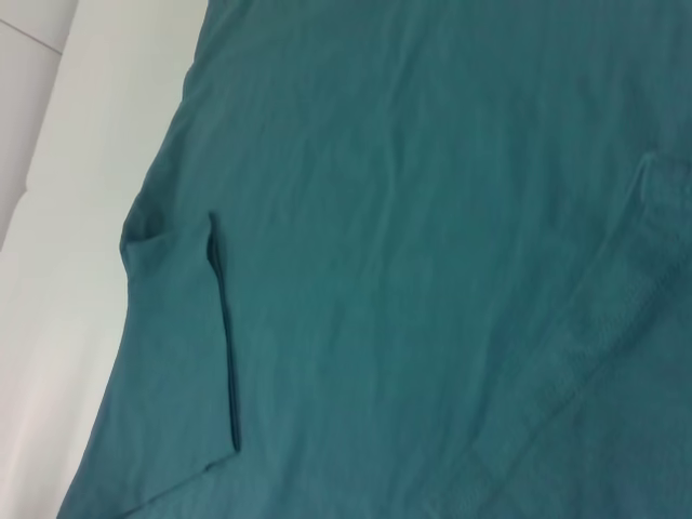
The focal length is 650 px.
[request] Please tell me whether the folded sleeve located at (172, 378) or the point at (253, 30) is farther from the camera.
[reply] the point at (253, 30)
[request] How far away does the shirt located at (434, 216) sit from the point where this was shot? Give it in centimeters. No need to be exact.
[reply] Approximately 34 cm.
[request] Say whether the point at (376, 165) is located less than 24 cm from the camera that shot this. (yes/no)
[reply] No
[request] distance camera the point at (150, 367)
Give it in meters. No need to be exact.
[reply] Its depth is about 0.47 m.
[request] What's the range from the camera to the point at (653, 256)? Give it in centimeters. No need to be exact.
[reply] 25 cm or so.
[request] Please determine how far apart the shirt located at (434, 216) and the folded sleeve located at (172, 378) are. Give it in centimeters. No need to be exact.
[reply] Around 22 cm.
